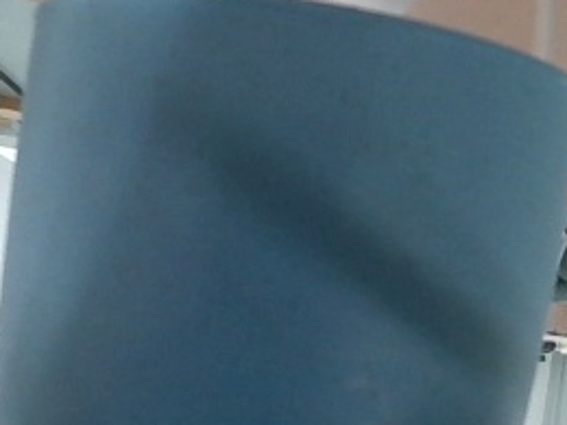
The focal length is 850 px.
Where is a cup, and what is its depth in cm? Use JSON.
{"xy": [262, 341], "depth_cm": 10.3}
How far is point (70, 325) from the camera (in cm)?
11.0
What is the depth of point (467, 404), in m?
0.113
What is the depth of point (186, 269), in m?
0.103
